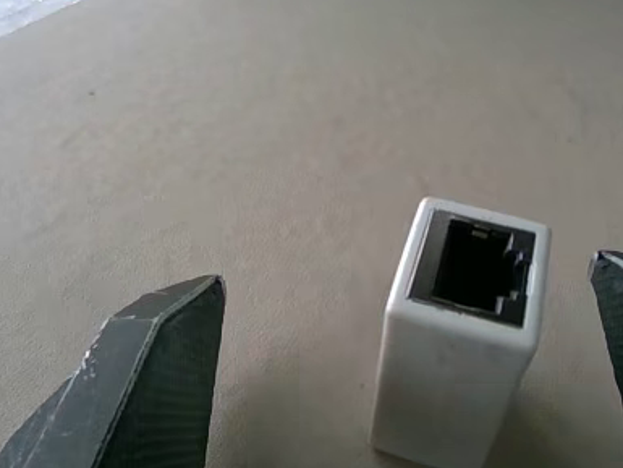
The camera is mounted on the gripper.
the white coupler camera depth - 8 cm
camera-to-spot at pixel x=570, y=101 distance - 16 cm
